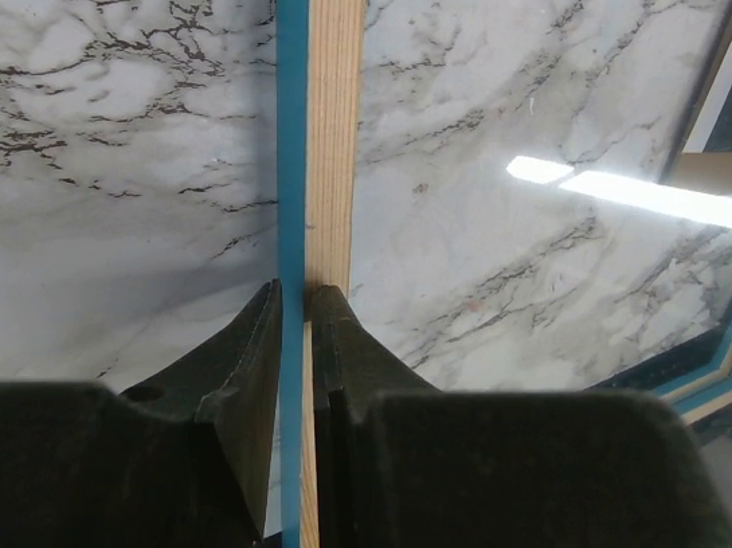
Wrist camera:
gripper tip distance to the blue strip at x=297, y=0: 3.1 inches
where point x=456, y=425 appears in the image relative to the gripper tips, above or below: below
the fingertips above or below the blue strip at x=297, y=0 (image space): below
